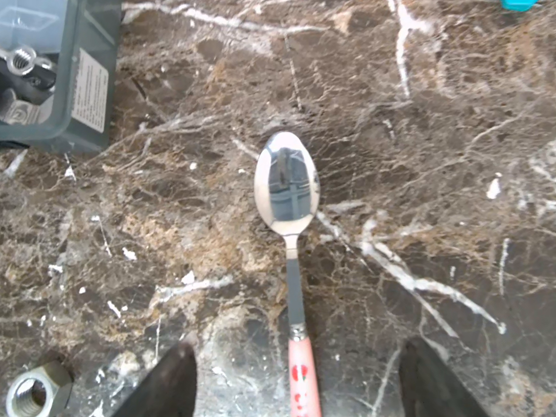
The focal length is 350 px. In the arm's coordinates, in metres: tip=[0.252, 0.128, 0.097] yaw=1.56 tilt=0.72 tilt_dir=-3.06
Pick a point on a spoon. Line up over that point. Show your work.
Spoon: pixel (287, 183)
Where the gripper would land: (309, 309)
Error right in the image ≈ -0.010 m
Error up in the image ≈ 0.058 m
Image right, in the arm's axes = (cos(yaw), sin(yaw)) = (cos(1.56), sin(1.56)) = (0.011, 1.000)
Image up, in the arm's axes = (-sin(yaw), cos(yaw)) = (-1.000, 0.011)
Move = error right × image right + error up × image up = -0.010 × (0.011, 1.000) + 0.058 × (-1.000, 0.011) = (-0.058, -0.009) m
New position = tip + move = (0.252, 0.128) + (-0.058, -0.009) = (0.194, 0.119) m
Length of the move = √((-0.058)² + (-0.009)²) = 0.059 m
Lined up to begin with (within 0.02 m)? 0.059 ≥ 0.02, so no
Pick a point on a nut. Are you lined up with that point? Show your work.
Nut: pixel (39, 392)
Where the gripper would land: (309, 309)
Error right in the image ≈ -0.141 m
Error up in the image ≈ -0.039 m
Image right, in the arm's axes = (cos(yaw), sin(yaw)) = (cos(1.56), sin(1.56)) = (0.011, 1.000)
Image up, in the arm's axes = (-sin(yaw), cos(yaw)) = (-1.000, 0.011)
Move = error right × image right + error up × image up = -0.141 × (0.011, 1.000) + (-0.039) × (-1.000, 0.011) = (0.037, -0.141) m
New position = tip + move = (0.252, 0.128) + (0.037, -0.141) = (0.289, -0.013) m
Length of the move = √(0.037² + (-0.141)²) = 0.146 m
Lined up (within 0.02 m)? 0.146 ≥ 0.02, so no
